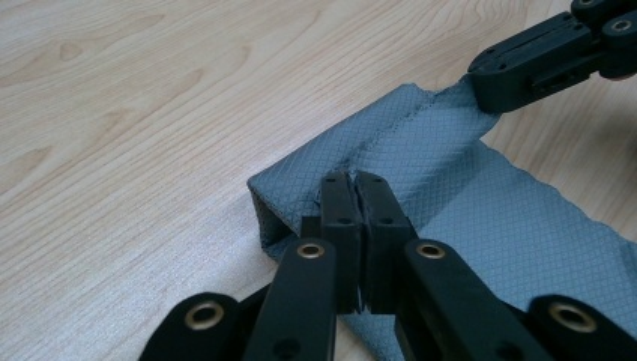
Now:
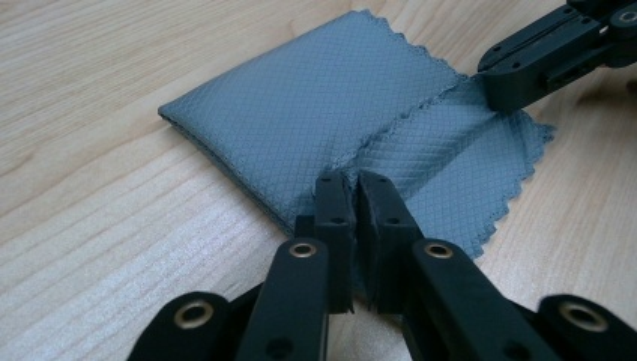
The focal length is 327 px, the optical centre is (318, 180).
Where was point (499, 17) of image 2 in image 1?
[591, 109]
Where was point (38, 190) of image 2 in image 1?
hidden
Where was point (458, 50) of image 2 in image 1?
[555, 156]
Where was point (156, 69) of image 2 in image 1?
hidden
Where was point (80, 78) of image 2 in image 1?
[191, 206]
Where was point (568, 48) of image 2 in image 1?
moved
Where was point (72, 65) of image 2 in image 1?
[182, 189]
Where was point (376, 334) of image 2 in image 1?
out of view
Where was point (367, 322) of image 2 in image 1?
out of view
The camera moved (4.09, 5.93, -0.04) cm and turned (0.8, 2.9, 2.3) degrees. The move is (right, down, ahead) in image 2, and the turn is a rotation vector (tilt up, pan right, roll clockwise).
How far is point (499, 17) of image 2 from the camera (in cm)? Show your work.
Match in image 1: (591, 109)
Lens distortion: small
With the camera's turn undone = (591, 109) rotated by (-0.8, -2.9, -2.3) degrees = (560, 106)
Parallax in y = 106 - 17 = 89 px
Pixels from centre = 106 - 180 = -74 px
Depth = (focal length · move down - pixels from centre · move ahead) / parallax = (327 · 5.93 - (-74) · (-0.04)) / 89 = (1939.11 - 2.96) / 89 = 1936.15 / 89 = 21.8 cm
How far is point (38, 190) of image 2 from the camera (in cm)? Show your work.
Match in image 1: hidden, so can't triangulate
Depth by eye ≈ 11.1 cm
